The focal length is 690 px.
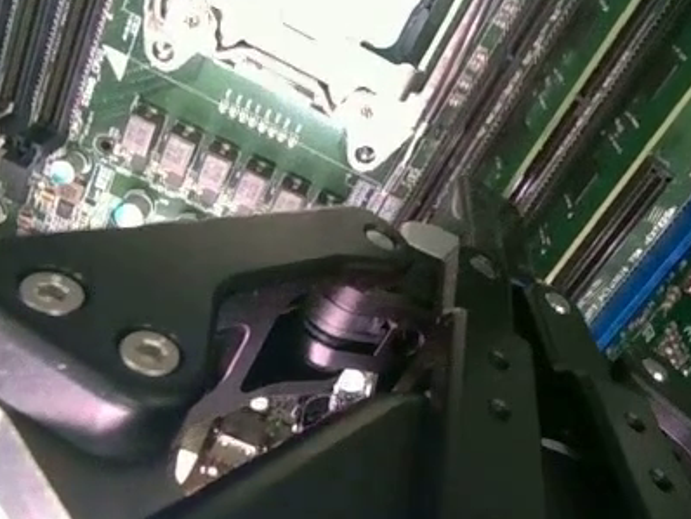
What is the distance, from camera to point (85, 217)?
204 mm

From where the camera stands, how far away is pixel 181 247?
0.093 meters

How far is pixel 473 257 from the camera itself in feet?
0.409

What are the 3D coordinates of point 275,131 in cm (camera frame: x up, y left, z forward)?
(3.4, 1.8, 18.3)

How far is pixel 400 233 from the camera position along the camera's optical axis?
12.5cm

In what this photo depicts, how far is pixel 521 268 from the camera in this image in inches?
5.36

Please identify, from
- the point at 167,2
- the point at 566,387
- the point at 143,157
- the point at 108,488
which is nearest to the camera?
the point at 108,488

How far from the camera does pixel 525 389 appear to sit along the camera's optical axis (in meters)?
0.090

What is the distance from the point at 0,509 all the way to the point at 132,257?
0.030 metres

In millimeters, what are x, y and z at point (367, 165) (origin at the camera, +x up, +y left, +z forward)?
(25, -6, 183)

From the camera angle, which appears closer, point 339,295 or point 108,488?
point 108,488

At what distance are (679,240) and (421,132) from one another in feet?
0.247

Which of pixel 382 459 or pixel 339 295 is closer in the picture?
pixel 382 459

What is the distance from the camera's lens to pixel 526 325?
0.395ft

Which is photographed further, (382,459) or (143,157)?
(143,157)

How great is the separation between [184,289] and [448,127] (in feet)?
0.354

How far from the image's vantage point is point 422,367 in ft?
0.326

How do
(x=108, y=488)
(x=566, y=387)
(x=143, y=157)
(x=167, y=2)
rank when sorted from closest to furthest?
(x=108, y=488) < (x=566, y=387) < (x=167, y=2) < (x=143, y=157)

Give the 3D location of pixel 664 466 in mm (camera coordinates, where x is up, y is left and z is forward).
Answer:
(-27, -41, 84)

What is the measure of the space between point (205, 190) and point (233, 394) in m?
0.104

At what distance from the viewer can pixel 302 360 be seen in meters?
0.111

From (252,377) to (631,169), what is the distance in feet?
0.316
